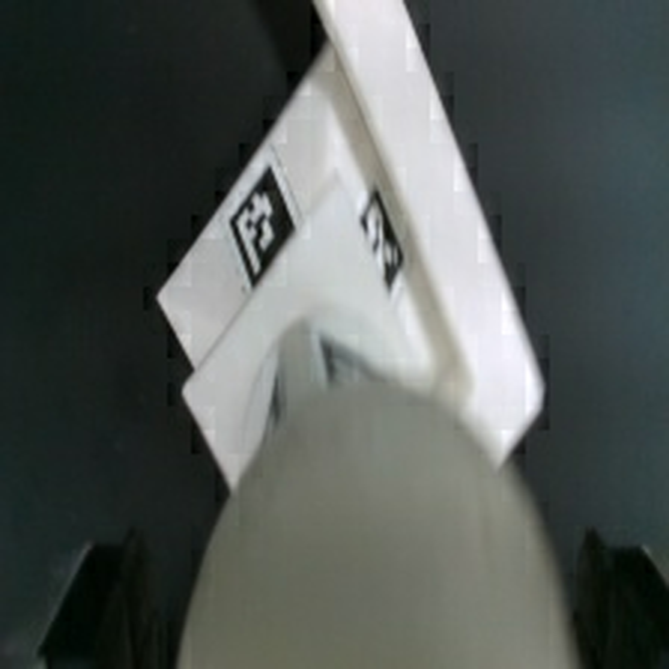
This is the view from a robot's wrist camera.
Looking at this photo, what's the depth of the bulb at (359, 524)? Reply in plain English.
From the lens, the bulb at (359, 524) is about 2.5 inches away.
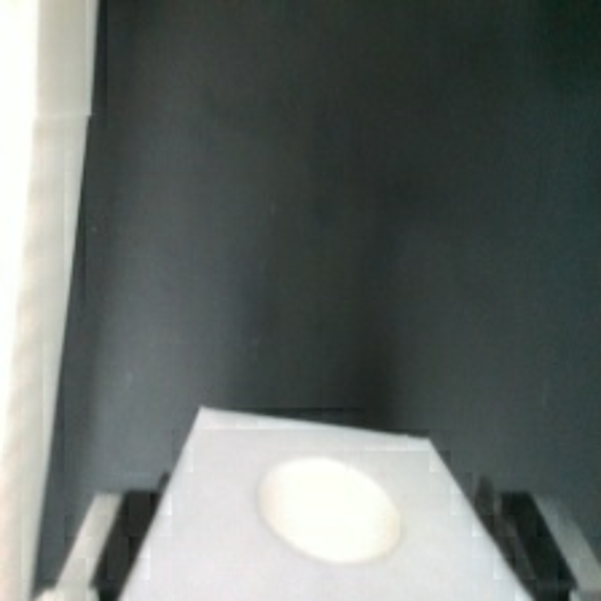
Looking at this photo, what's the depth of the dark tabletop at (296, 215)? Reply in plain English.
From the lens, the dark tabletop at (296, 215) is about 5.9 inches away.
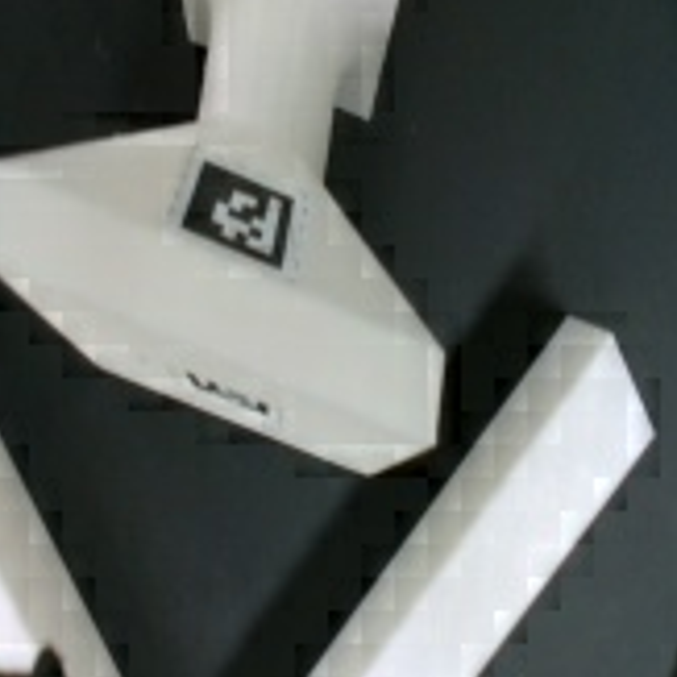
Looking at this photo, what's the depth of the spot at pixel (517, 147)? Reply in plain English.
From the lens, the spot at pixel (517, 147) is about 8.2 inches away.
